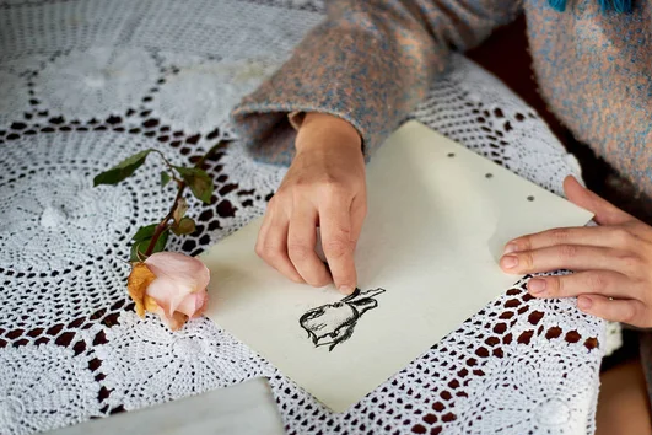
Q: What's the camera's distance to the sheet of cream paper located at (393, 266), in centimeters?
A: 79.6 centimeters or so.
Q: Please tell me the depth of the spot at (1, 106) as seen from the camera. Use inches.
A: It's about 37.1 inches away.
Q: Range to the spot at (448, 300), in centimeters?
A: Approximately 76.7 centimeters.
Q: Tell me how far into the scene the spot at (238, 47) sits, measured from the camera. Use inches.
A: Its depth is about 39.7 inches.
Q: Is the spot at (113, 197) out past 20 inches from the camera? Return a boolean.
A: True
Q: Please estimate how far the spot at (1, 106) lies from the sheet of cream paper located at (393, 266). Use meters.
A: Around 0.397 meters.
